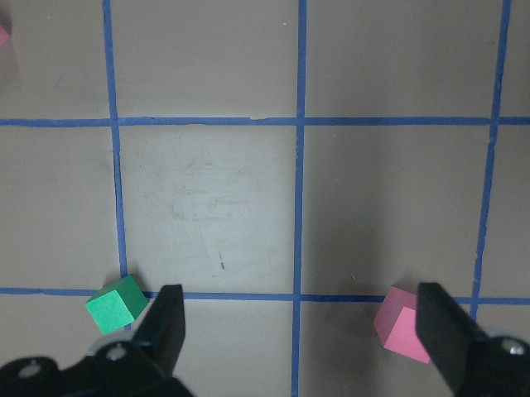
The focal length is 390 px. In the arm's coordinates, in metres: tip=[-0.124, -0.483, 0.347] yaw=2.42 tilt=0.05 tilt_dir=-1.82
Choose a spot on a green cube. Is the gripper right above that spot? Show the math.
Green cube: pixel (118, 303)
Going straight down, the gripper lands at: (293, 183)
Offset right in the picture ≈ -0.223 m
Offset up in the picture ≈ -0.146 m
Picture right, in the arm's axes = (cos(yaw), sin(yaw)) = (cos(2.42), sin(2.42)) = (-0.751, 0.661)
Picture up, in the arm's axes = (-sin(yaw), cos(yaw)) = (-0.661, -0.751)
Move = offset right × picture right + offset up × picture up = -0.223 × (-0.751, 0.661) + (-0.146) × (-0.661, -0.751) = (0.264, -0.038) m
New position = tip + move = (-0.124, -0.483) + (0.264, -0.038) = (0.140, -0.521) m
Length of the move = √(0.264² + (-0.038)²) = 0.267 m
Lined up (within 0.02 m)? 0.267 ≥ 0.02, so no
